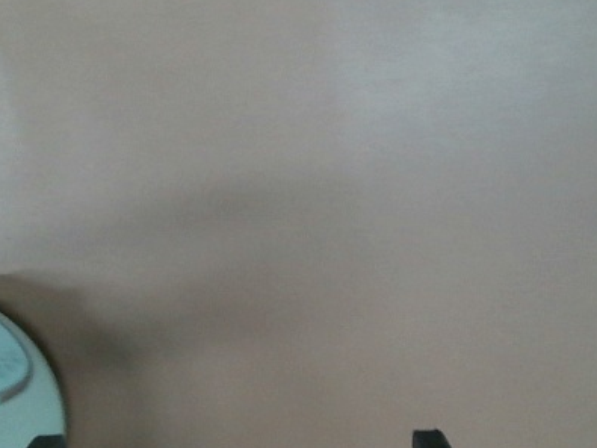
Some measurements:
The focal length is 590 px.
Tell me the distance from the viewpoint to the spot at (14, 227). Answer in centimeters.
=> 52.1 cm
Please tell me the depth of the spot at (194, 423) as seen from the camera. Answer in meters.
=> 0.540 m
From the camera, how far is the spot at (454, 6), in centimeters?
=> 47.2 cm
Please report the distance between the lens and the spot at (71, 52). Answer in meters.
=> 0.495 m
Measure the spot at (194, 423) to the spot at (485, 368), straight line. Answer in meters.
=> 0.269 m
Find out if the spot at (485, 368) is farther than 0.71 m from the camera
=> no
